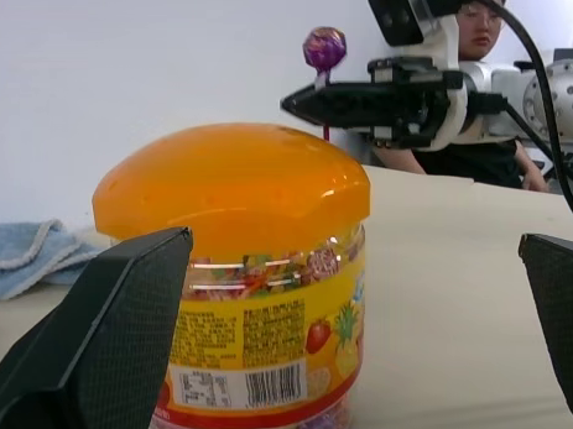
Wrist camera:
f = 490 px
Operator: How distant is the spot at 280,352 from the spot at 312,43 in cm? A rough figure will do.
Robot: 18 centimeters
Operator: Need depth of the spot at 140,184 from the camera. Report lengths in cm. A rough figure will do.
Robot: 21 centimeters
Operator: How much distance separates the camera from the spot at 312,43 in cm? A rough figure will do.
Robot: 29 centimeters
